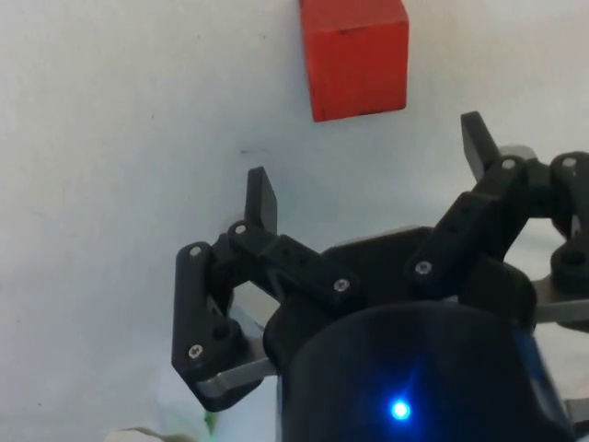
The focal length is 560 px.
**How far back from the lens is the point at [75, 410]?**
Around 589 mm

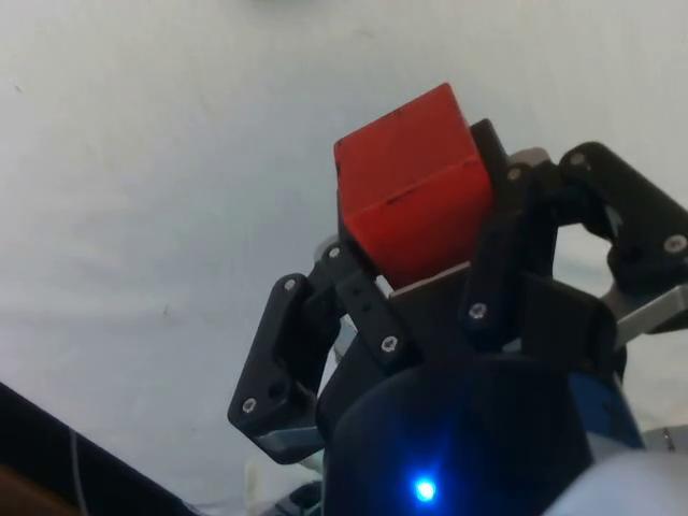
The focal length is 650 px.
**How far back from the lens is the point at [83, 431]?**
Around 797 mm

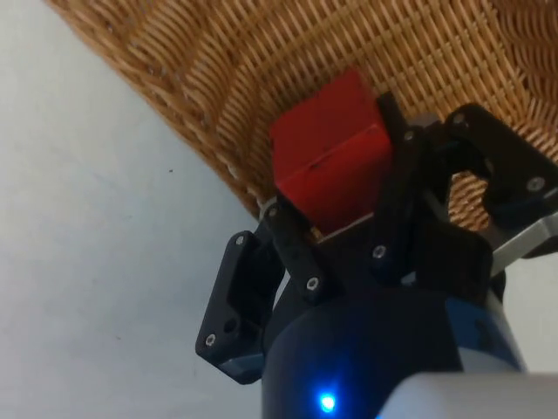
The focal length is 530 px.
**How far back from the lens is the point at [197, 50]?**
Around 265 mm

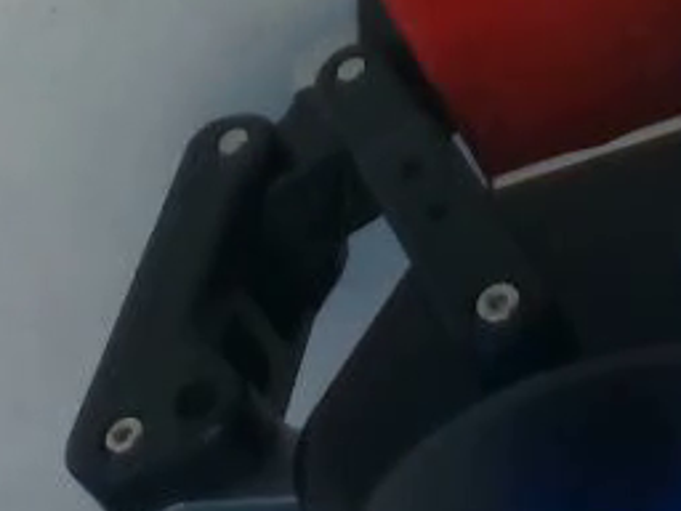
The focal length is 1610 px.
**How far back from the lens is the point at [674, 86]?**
Around 226 mm

